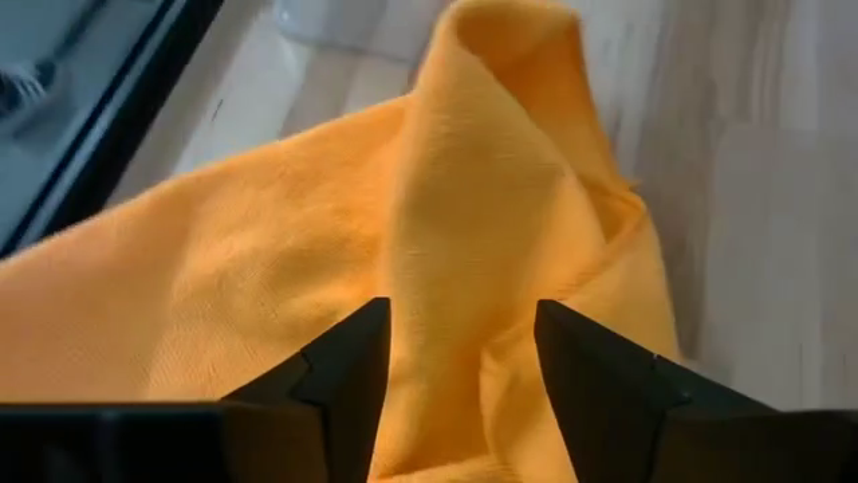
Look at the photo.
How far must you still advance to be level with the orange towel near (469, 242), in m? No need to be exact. Around 0.05 m to go.
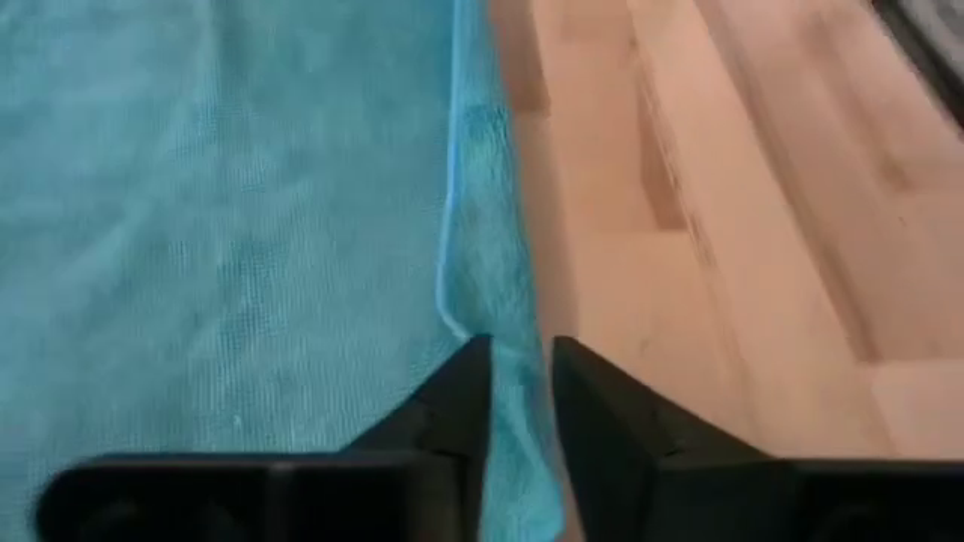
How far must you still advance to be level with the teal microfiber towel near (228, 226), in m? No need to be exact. Around 0.08 m to go.
